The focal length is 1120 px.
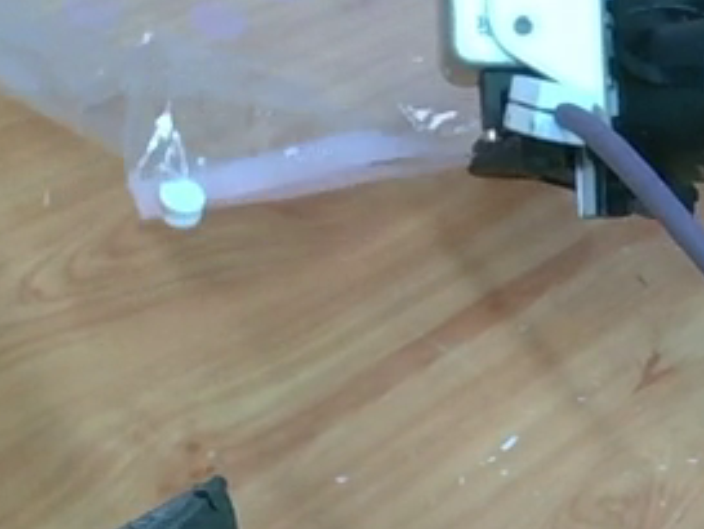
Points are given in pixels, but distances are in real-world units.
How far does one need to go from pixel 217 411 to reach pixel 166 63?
0.176 metres

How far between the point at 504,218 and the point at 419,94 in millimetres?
78

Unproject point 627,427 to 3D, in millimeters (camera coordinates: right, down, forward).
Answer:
(118, 69, 460)

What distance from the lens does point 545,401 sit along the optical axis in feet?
1.525

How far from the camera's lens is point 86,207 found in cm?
49.9

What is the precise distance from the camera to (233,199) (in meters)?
0.479

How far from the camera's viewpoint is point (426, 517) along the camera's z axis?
0.435 metres

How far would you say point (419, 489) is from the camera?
17.35 inches

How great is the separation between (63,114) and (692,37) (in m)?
0.282

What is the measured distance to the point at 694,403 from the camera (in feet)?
1.535

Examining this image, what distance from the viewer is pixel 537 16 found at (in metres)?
0.321

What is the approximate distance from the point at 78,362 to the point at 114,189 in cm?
8.3

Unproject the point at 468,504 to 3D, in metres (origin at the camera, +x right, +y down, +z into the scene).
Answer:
(0.047, 0.096, 0.438)

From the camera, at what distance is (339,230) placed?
1.646 feet

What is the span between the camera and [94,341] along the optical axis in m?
0.467

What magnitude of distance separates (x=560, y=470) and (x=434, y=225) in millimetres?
127

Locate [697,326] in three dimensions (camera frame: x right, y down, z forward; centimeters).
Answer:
(15.7, 2.7, 48.8)
